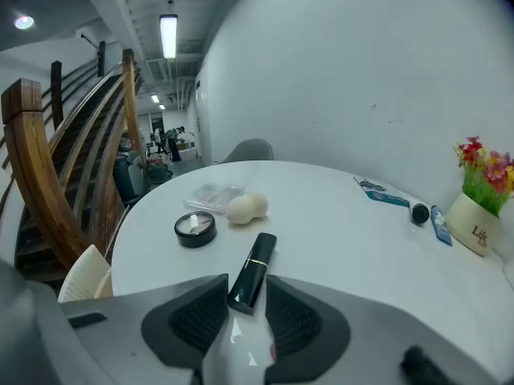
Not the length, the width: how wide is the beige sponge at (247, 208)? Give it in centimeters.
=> 3.4 centimeters.
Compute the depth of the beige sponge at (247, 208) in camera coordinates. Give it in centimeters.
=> 17.8 centimeters.
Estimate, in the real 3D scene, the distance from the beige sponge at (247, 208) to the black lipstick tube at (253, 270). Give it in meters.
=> 0.082 meters.
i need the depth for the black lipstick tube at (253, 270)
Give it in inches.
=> 4.5 inches.
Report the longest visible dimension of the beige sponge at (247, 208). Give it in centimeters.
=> 5.6 centimeters.
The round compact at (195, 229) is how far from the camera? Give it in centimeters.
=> 15.8 centimeters.
